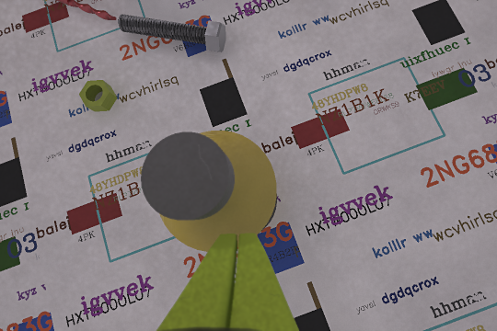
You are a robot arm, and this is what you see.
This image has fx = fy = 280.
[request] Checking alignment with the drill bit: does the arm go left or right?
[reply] left
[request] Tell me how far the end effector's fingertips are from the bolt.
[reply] approx. 9.2 inches
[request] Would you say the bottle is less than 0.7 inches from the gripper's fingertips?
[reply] no
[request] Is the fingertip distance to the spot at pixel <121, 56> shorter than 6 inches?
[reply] no
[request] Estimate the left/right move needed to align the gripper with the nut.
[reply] 5.8 inches left
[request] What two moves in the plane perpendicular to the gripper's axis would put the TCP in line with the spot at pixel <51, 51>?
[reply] 8.0 inches left; 2.4 inches up
